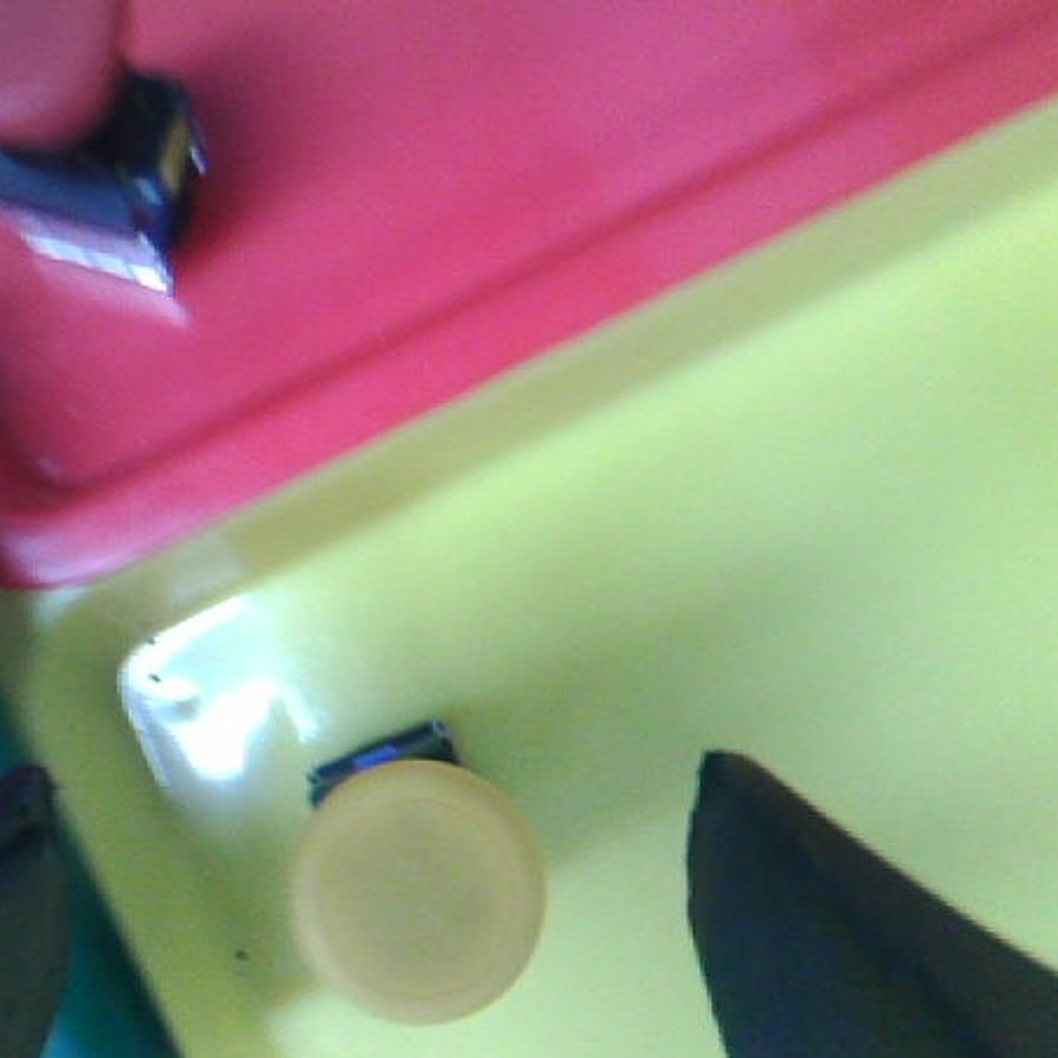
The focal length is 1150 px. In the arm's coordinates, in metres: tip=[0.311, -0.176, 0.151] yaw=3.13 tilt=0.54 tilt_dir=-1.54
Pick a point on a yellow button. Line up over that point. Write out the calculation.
Yellow button: at (415, 864)
Where the gripper would land: (407, 816)
Gap right in the image ≈ 0.001 m
Gap up in the image ≈ -0.007 m
Image right, in the arm's axes = (cos(yaw), sin(yaw)) = (cos(3.13), sin(3.13)) = (-1.000, 0.012)
Image up, in the arm's axes = (-sin(yaw), cos(yaw)) = (-0.012, -1.000)
Move = gap right × image right + gap up × image up = 0.001 × (-1.000, 0.012) + (-0.007) × (-0.012, -1.000) = (-0.001, 0.007) m
New position = tip + move = (0.311, -0.176) + (-0.001, 0.007) = (0.310, -0.169) m
Distance to move = √((-0.001)² + 0.007²) = 0.007 m
Already lined up (within 0.02 m)? 0.007 < 0.02, so yes
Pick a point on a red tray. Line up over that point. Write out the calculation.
Red tray: at (457, 181)
Where the gripper would land: (407, 816)
Gap right in the image ≈ 0.014 m
Gap up in the image ≈ 0.134 m
Image right, in the arm's axes = (cos(yaw), sin(yaw)) = (cos(3.13), sin(3.13)) = (-1.000, 0.012)
Image up, in the arm's axes = (-sin(yaw), cos(yaw)) = (-0.012, -1.000)
Move = gap right × image right + gap up × image up = 0.014 × (-1.000, 0.012) + 0.134 × (-0.012, -1.000) = (-0.016, -0.134) m
New position = tip + move = (0.311, -0.176) + (-0.016, -0.134) = (0.295, -0.310) m
Distance to move = √((-0.016)² + (-0.134)²) = 0.135 m
Already lined up (within 0.02 m)? 0.135 ≥ 0.02, so no
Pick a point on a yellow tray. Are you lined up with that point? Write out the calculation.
Yellow tray: at (794, 520)
Where the gripper would land: (407, 816)
Gap right in the image ≈ 0.085 m
Gap up in the image ≈ 0.056 m
Image right, in the arm's axes = (cos(yaw), sin(yaw)) = (cos(3.13), sin(3.13)) = (-1.000, 0.012)
Image up, in the arm's axes = (-sin(yaw), cos(yaw)) = (-0.012, -1.000)
Move = gap right × image right + gap up × image up = 0.085 × (-1.000, 0.012) + 0.056 × (-0.012, -1.000) = (-0.086, -0.055) m
New position = tip + move = (0.311, -0.176) + (-0.086, -0.055) = (0.225, -0.231) m
Distance to move = √((-0.086)² + (-0.055)²) = 0.102 m
Lined up (within 0.02 m)? 0.102 ≥ 0.02, so no
